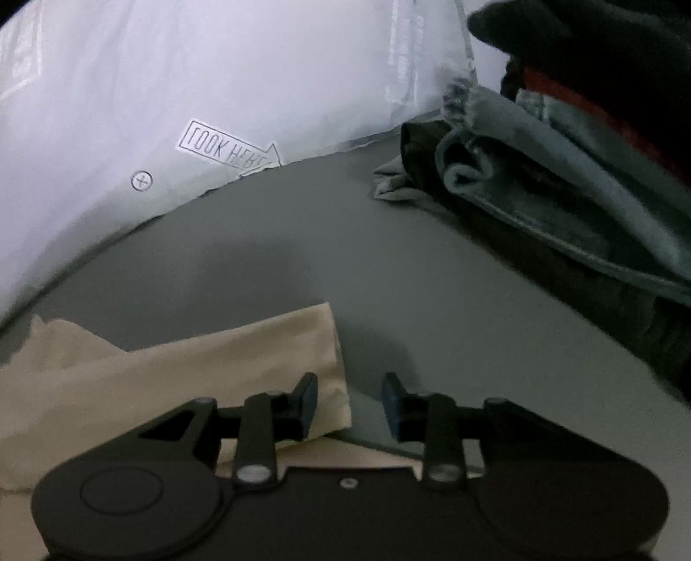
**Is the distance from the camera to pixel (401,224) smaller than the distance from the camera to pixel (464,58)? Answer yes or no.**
Yes

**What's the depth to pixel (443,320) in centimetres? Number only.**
18.5

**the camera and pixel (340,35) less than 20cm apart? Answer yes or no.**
No

